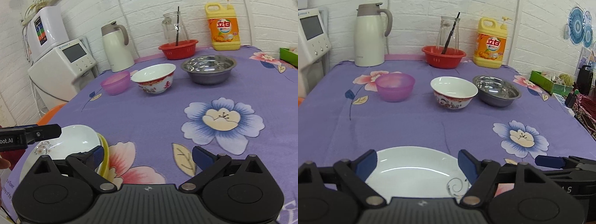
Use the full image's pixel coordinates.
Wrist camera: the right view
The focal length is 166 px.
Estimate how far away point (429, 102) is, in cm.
41.2
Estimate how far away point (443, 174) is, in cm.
21.4
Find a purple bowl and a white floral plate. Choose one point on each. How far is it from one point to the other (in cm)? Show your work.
Purple bowl: at (395, 90), depth ≈ 37.2 cm
White floral plate: at (412, 173), depth ≈ 21.4 cm
Offset across the image ≈ 14.2 cm
Depth offset = 37.2 - 21.4 = 15.8 cm
Distance = √(offset across the image² + depth offset²) = √(14.2² + 15.8²) = 21.2 cm
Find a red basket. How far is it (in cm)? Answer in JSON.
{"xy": [443, 56], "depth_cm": 59.4}
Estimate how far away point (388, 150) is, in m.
0.21
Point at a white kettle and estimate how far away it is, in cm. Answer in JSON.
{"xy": [370, 35], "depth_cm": 56.2}
